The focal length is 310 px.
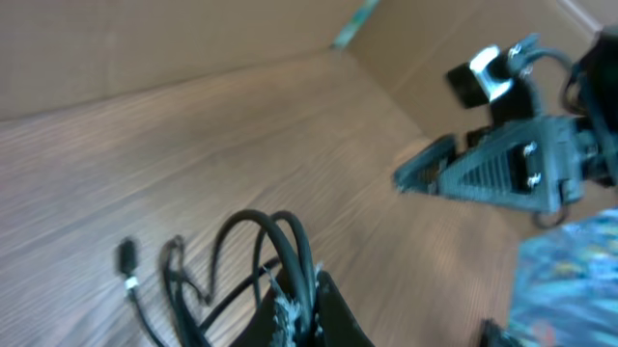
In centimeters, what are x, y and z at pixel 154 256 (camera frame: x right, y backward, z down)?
(-19.8, -39.8, 10.6)

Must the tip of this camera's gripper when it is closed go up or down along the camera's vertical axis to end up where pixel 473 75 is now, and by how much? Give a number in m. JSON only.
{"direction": "up", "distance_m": 0.117}

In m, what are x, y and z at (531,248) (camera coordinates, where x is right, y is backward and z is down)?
(0.689, -0.966, 0.230)

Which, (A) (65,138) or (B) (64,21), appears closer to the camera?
(B) (64,21)

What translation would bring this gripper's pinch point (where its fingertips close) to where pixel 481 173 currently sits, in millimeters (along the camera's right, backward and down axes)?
(123, -127, -34)

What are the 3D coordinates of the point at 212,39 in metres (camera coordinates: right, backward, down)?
(-0.172, -0.553, -0.240)

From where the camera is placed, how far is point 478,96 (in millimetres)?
272

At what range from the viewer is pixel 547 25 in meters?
0.725

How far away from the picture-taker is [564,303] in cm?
96.8

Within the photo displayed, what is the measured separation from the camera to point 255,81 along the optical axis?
0.694m

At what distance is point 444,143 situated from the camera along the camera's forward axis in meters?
0.302

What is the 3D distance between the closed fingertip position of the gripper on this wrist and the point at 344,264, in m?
0.468

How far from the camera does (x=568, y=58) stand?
0.724 m

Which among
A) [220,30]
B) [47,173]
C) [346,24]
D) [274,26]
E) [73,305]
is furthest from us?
[346,24]

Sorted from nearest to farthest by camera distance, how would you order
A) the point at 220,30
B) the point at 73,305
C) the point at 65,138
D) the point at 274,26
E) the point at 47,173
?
the point at 73,305
the point at 47,173
the point at 65,138
the point at 220,30
the point at 274,26

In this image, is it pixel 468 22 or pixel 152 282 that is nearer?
pixel 152 282

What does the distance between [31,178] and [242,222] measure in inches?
10.56

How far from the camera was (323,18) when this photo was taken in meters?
0.779

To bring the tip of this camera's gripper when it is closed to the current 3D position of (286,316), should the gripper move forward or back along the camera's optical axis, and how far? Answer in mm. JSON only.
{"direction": "back", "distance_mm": 29}

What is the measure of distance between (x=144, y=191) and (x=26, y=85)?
0.185m

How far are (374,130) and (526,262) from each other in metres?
0.674

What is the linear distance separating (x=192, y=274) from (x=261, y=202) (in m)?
0.160

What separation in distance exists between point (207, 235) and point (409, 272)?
0.395 metres

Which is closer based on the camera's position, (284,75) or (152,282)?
(152,282)

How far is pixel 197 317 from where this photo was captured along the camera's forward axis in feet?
1.267

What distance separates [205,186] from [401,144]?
1.853 ft

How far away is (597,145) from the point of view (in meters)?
0.253
